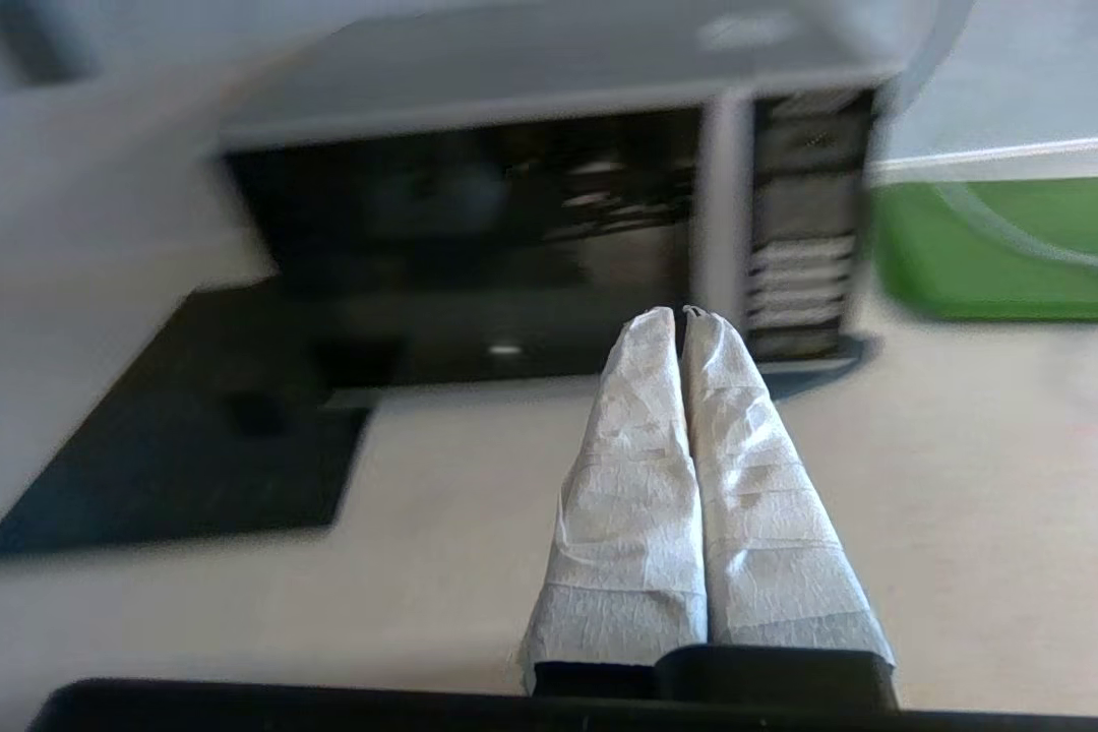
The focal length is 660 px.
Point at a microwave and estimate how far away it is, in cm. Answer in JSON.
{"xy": [531, 169], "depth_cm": 47.5}
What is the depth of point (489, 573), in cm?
44.8
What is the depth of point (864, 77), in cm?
43.2
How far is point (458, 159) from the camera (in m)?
0.469
